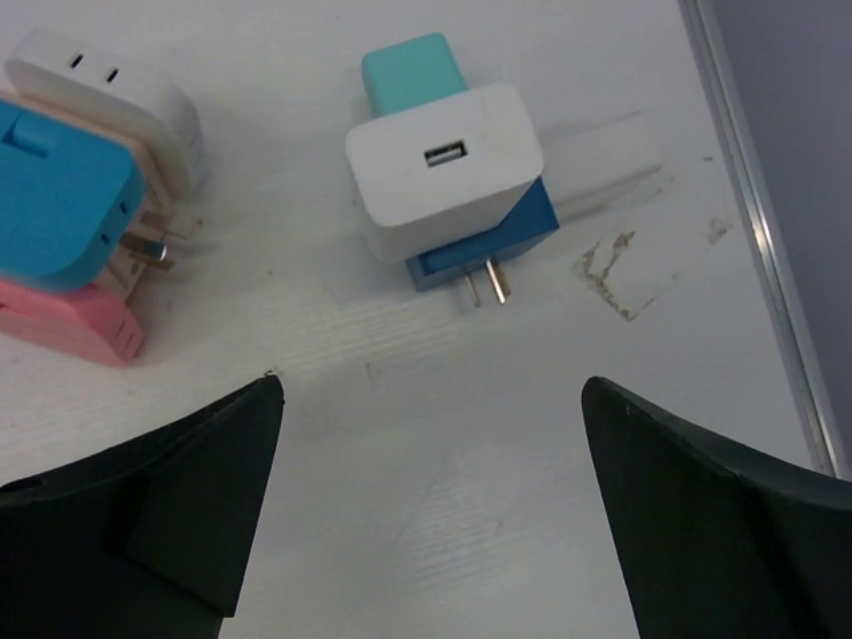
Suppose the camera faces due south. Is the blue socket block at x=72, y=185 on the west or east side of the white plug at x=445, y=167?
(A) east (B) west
(A) east
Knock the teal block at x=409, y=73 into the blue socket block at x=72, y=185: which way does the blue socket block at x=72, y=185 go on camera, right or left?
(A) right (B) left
(B) left
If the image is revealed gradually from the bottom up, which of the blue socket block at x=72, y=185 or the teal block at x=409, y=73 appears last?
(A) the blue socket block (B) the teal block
(B) the teal block
